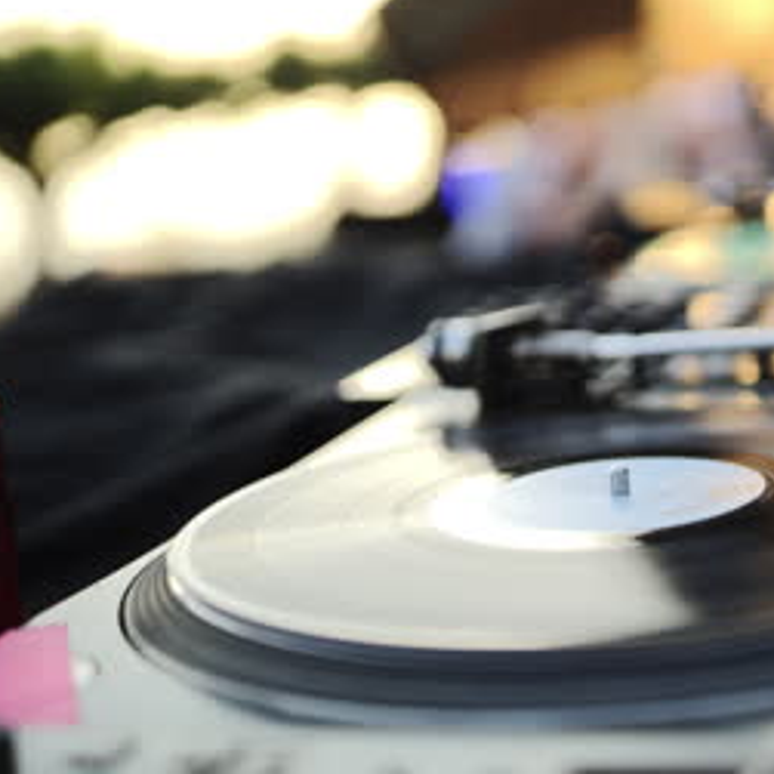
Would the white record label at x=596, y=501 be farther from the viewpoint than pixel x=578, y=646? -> yes
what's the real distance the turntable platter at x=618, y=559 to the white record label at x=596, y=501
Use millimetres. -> 64 mm
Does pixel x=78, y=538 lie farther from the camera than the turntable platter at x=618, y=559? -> yes
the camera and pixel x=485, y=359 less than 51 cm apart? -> no
